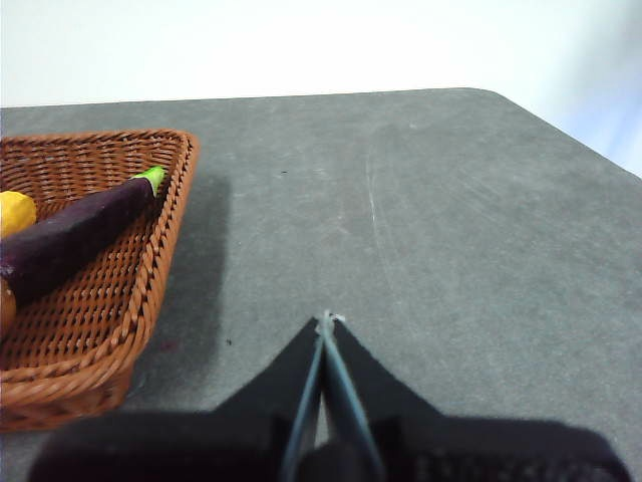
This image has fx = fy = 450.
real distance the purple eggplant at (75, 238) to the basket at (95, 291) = 3.8 centimetres
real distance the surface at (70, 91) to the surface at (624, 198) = 72.1 centimetres
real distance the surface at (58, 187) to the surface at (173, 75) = 34.0 centimetres
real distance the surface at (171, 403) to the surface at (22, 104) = 61.6 centimetres
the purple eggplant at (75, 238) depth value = 30.1 centimetres
